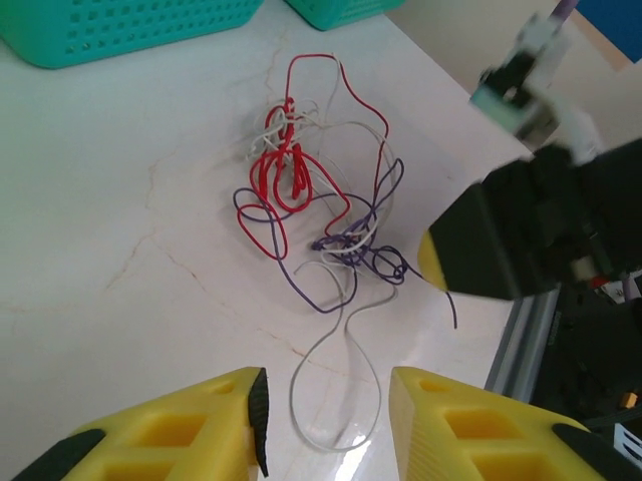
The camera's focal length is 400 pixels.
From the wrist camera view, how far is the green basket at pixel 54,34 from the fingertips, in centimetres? roughly 24.6 centimetres
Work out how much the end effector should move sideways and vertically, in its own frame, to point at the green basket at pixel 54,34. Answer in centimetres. left by 15.2 centimetres, up by 8.1 centimetres
